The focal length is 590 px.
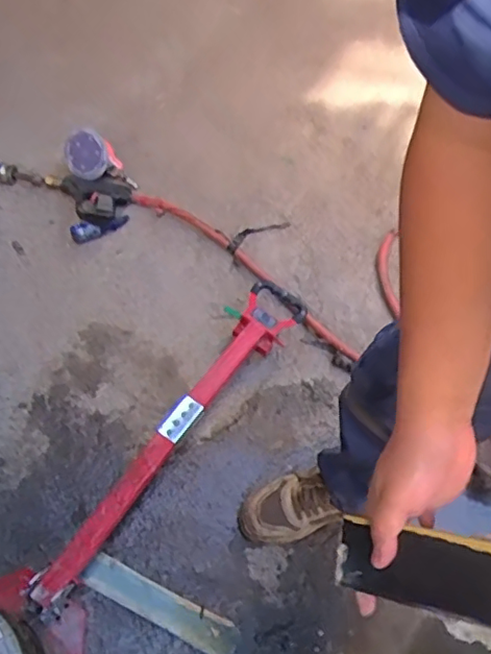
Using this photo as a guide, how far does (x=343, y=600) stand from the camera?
100.5cm

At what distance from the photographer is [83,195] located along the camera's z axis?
1316mm

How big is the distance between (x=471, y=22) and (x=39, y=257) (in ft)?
3.428

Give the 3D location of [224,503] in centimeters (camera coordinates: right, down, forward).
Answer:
(-3.8, 31.7, 105.3)

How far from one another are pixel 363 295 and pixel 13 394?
30.64 inches

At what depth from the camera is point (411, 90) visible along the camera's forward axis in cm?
182.1

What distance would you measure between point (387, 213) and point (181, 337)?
619mm

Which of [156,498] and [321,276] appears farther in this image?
[321,276]

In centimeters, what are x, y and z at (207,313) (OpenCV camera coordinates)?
(-7.9, -2.9, 123.3)

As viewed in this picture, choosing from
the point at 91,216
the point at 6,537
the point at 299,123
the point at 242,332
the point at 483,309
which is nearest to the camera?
the point at 483,309

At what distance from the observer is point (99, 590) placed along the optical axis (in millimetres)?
934

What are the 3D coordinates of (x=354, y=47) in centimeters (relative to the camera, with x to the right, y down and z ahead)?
(36.2, -92.4, 195.7)

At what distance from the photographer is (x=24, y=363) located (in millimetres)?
1111

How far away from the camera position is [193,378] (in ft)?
3.757

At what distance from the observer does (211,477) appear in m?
1.076

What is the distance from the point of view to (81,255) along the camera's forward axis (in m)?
1.235

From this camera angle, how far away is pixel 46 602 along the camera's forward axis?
0.880 metres

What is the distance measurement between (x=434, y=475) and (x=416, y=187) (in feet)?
0.727

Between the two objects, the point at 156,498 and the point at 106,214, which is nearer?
the point at 156,498

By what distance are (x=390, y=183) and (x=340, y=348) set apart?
0.532 metres

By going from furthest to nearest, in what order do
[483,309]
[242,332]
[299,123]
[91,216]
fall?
[299,123], [91,216], [242,332], [483,309]

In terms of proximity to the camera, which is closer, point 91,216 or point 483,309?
point 483,309

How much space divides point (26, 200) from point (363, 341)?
2.613ft
